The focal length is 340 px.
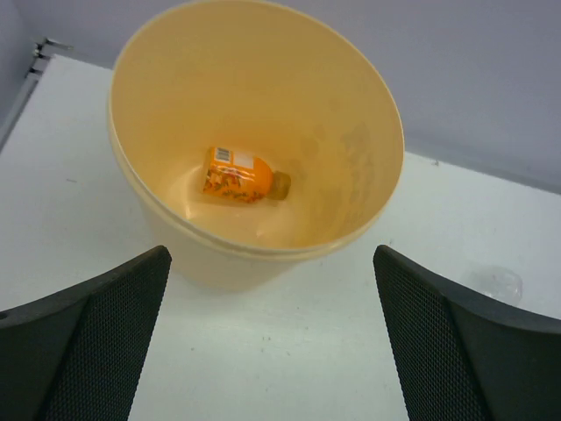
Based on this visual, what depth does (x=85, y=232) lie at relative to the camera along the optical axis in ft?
1.387

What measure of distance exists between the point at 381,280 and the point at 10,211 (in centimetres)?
46.2

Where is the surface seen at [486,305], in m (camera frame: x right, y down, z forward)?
(0.048, 0.022, 0.081)

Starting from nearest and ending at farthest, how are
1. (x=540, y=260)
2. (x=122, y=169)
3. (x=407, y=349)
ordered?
(x=407, y=349) → (x=122, y=169) → (x=540, y=260)

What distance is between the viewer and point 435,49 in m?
0.465

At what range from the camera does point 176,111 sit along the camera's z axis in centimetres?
36.1

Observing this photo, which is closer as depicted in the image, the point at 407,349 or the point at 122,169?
the point at 407,349

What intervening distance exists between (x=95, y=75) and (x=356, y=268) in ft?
1.591

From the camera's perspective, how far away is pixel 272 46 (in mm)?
337

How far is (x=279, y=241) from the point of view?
477mm

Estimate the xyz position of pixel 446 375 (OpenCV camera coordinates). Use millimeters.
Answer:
(41, 42, 87)

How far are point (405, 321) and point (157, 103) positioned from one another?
11.67 inches

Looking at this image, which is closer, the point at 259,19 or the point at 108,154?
the point at 259,19

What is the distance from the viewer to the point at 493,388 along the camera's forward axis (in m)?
0.069

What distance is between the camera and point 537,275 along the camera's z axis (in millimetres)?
596

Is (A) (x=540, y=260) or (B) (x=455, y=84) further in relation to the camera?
(A) (x=540, y=260)

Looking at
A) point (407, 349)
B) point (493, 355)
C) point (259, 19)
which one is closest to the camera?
point (493, 355)

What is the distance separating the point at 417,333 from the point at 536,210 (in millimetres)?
714

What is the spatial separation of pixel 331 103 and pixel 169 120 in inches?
6.83

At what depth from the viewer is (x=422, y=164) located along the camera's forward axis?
62.0cm

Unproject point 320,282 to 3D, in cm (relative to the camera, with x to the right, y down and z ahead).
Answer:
(4.8, 9.8, 48.2)

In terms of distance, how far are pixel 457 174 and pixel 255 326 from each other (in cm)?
46.5

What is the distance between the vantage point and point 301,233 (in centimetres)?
47.3
